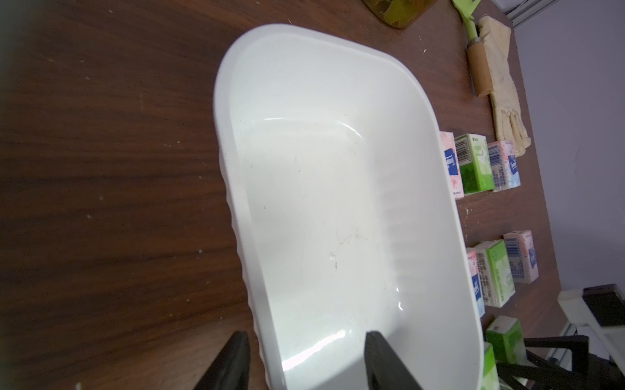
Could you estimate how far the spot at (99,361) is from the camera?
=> approx. 10.7 cm
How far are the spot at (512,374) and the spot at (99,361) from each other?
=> approx. 40.8 cm
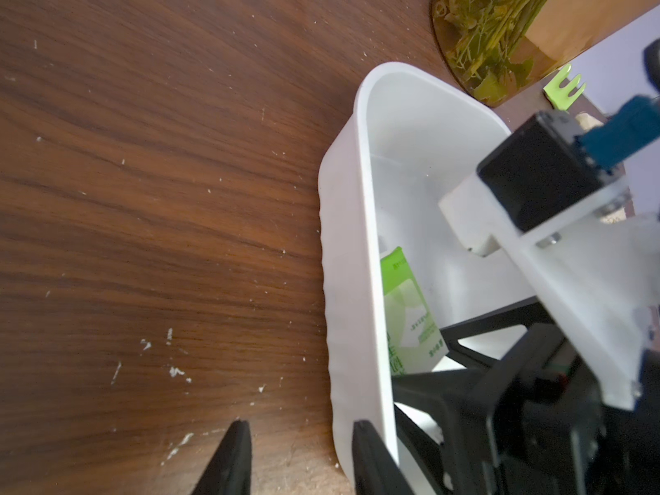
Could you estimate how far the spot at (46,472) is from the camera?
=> approx. 9.5 cm
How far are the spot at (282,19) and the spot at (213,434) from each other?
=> approx. 26.5 cm
